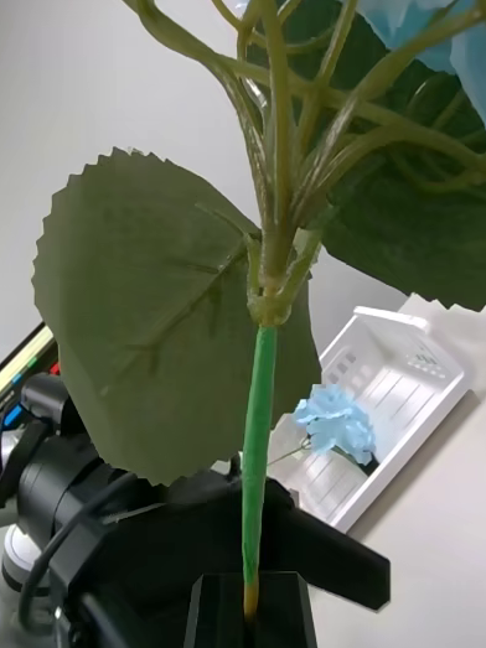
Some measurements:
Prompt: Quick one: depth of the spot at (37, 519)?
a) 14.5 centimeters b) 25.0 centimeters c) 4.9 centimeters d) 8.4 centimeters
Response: b)

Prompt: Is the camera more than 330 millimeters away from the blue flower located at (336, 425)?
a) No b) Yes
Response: b)

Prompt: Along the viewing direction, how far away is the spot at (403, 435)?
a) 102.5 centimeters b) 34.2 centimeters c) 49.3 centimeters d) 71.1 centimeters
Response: d)

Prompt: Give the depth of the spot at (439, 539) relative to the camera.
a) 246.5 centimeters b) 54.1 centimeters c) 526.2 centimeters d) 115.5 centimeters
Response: b)

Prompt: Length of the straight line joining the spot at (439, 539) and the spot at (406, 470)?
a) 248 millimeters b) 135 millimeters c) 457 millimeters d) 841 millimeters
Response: b)

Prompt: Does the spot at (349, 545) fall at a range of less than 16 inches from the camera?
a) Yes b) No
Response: a)

